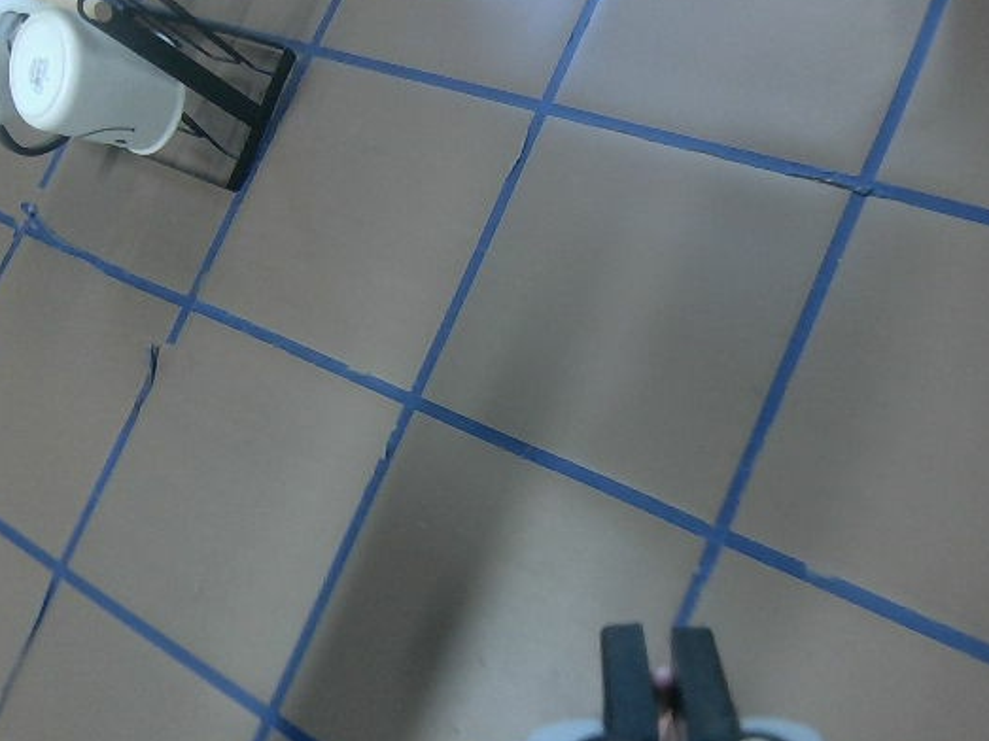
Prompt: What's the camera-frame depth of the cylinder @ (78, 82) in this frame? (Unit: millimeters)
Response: 610 mm

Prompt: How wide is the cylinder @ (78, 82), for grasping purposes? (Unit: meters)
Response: 0.075 m

